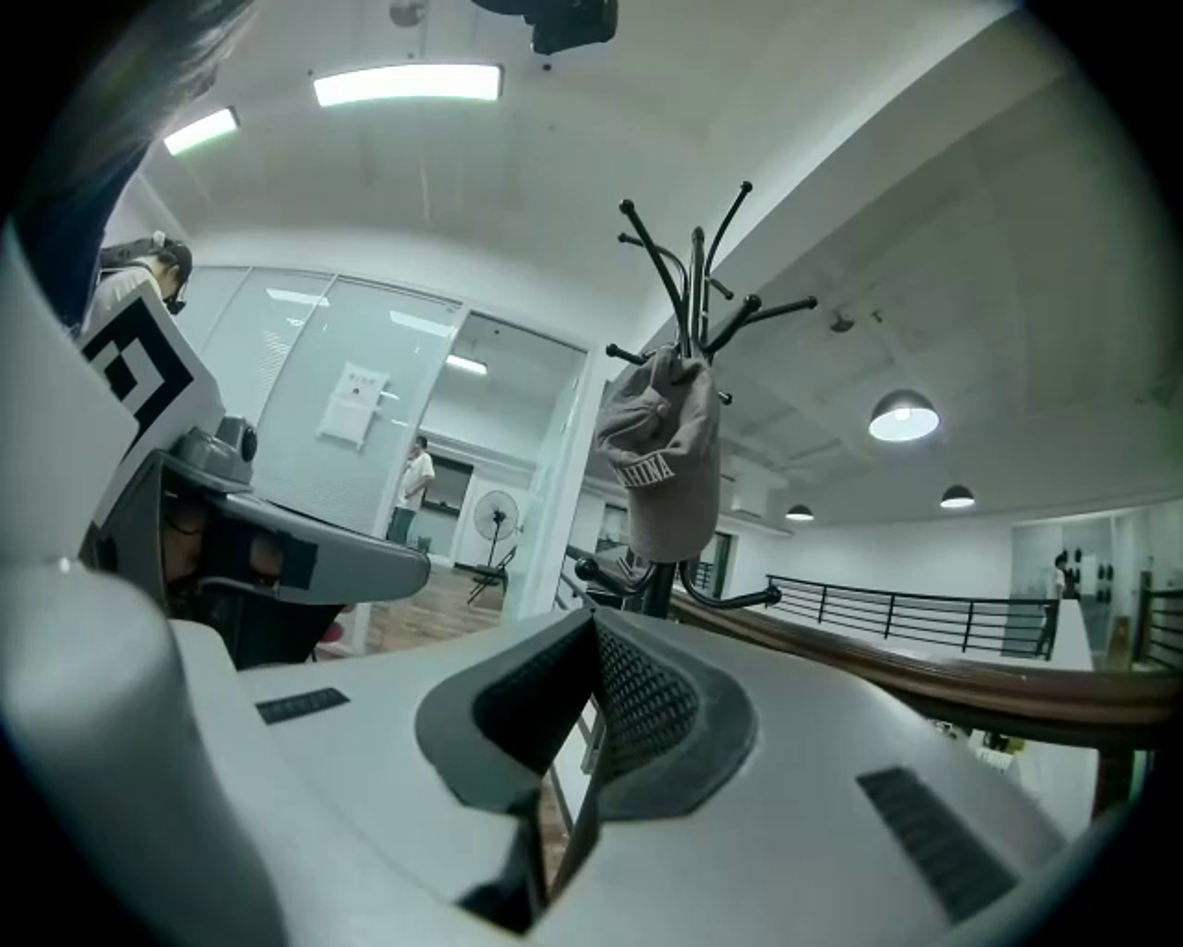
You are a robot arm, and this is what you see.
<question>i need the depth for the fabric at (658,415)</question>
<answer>I'd say 30.1 centimetres.</answer>
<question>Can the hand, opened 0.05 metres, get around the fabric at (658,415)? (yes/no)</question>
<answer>no</answer>
